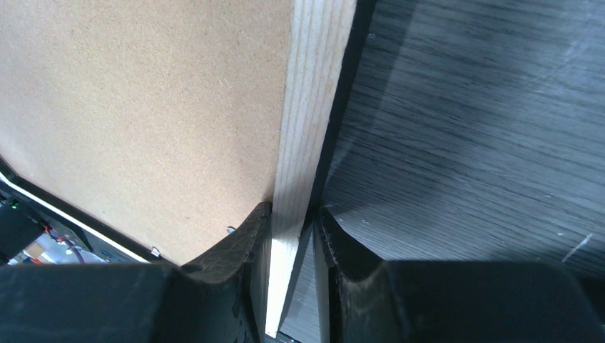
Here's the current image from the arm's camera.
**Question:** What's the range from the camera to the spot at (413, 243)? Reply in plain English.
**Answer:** Roughly 5.3 inches from the viewpoint.

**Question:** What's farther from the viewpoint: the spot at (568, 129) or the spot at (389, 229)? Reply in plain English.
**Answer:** Probably the spot at (389, 229).

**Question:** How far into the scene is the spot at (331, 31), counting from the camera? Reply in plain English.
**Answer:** It's roughly 2.9 inches from the lens.

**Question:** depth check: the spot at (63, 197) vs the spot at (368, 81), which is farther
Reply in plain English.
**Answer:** The farther one is the spot at (63, 197).

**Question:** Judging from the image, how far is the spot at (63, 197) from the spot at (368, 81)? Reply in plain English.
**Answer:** I get 13.3 inches.

